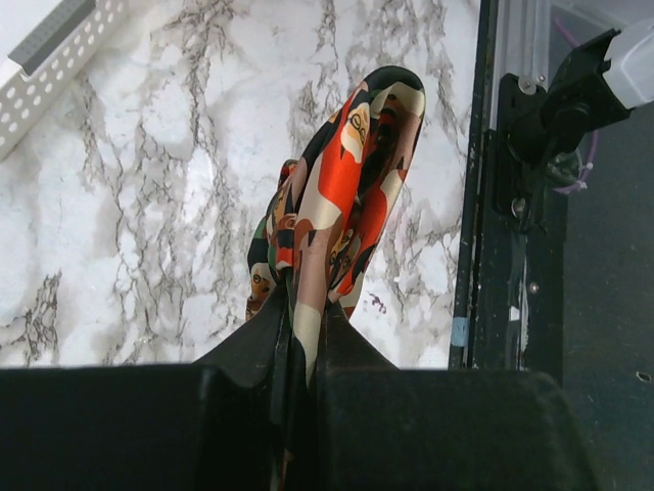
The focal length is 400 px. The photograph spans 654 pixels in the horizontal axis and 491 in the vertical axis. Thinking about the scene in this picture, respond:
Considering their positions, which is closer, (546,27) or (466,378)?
(466,378)

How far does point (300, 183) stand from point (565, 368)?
1.590 ft

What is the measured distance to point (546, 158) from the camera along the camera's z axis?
1.548ft

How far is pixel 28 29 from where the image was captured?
285mm

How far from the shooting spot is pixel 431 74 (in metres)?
0.497

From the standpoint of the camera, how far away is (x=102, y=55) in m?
0.372

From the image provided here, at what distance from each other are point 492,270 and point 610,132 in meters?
0.315

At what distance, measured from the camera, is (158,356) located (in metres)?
0.338

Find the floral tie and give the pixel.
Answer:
[347,184]

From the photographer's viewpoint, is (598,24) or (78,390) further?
(598,24)

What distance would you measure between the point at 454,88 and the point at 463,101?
0.020m

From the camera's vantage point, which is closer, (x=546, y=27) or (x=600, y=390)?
(x=600, y=390)

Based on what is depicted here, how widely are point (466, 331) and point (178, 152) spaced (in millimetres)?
358

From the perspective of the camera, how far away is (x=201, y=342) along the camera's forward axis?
35.1 cm

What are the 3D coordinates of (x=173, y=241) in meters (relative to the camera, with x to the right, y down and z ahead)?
(-0.141, -0.008, 0.360)

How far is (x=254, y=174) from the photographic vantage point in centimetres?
39.7

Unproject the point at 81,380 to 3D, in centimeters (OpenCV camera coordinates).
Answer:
(-2.3, 1.2, 3.6)

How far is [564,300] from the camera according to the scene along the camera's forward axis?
48.9 cm
